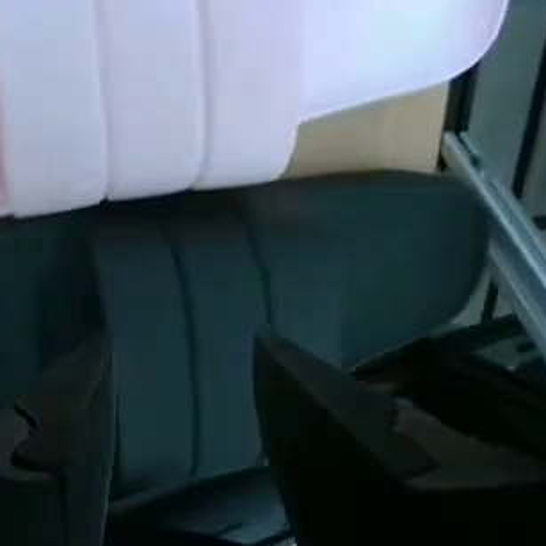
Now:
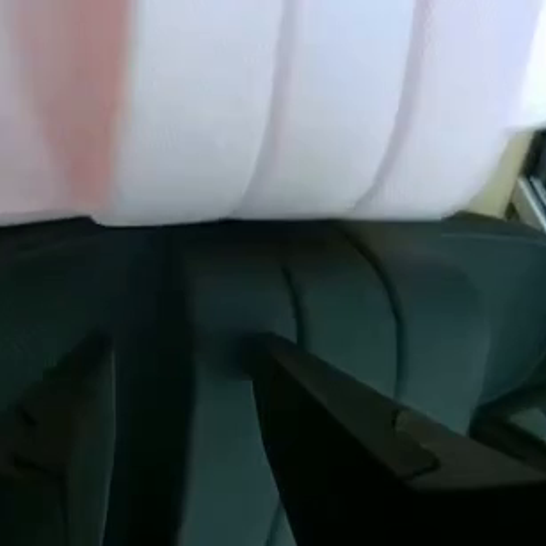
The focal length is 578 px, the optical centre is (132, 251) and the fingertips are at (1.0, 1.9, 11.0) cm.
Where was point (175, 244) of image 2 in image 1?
[85, 225]
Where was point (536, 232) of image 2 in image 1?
[451, 180]
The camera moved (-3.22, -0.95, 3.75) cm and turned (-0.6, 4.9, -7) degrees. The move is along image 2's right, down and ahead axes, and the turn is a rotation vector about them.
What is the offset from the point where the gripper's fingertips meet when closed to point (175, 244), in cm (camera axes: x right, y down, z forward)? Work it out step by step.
In image 1: (85, 225)
Lens distortion: small
Without the rotation = (85, 225) rotated by (0.6, -4.9, 7) degrees = (39, 210)
Disparity in x = 39 - 175 = -136 px
Pixels from centre = 39 - 132 = -93 px
Depth = (focal length × move right - pixels from centre × move ahead) / disparity = (578 × (-3.22) - (-93) × 3.75) / (-136) = (-1861.16 - (-348.75)) / (-136) = -1512.41 / (-136) = 11.1 cm
Right of the camera = (x - centre x) × depth / focal length = (175 - 132) × 11.1 / 578 = 0.8 cm
Down from the camera = (y - centre y) × depth / focal length = (244 - 251) × 11.1 / 578 = -0.1 cm
From the fingertips = (right, down, depth) - fingertips = (0.8, -0.1, 11.1) - (1.0, 1.9, 11.0) = (-0.2, -2.0, 0.1) cm
Between the fingers? no
